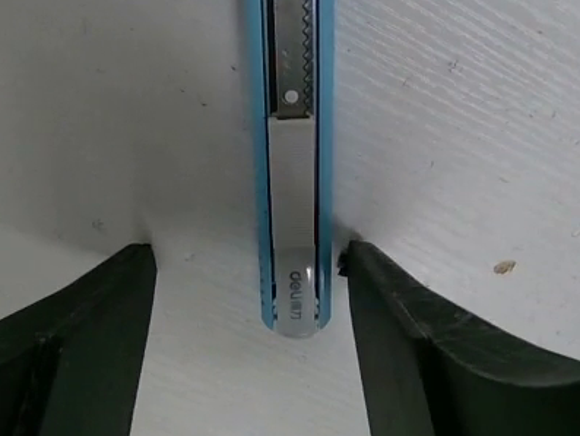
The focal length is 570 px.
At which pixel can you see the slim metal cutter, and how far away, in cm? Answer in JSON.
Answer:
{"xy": [292, 196], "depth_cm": 13.1}

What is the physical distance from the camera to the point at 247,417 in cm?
18.2

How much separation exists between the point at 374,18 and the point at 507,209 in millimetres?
59

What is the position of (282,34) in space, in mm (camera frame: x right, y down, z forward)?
(-2, -37, 114)

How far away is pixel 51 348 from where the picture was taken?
82 millimetres

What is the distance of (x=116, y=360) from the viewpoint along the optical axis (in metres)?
0.113

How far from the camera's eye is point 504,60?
124mm

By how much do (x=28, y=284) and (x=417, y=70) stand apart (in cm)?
11.5

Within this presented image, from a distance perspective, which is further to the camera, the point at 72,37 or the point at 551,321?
the point at 551,321

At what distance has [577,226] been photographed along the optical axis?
0.147 meters

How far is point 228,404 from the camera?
179 millimetres

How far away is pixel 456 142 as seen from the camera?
0.440ft

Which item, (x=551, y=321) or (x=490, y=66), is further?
(x=551, y=321)

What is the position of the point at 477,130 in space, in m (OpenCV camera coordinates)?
(0.043, -0.020, 0.133)

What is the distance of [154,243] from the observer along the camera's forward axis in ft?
0.484

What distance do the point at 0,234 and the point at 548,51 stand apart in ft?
0.456

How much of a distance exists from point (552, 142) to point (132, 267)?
0.331ft

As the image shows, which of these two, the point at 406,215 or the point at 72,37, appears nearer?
the point at 72,37

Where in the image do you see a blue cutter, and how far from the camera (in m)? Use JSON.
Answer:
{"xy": [292, 49], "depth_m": 0.115}
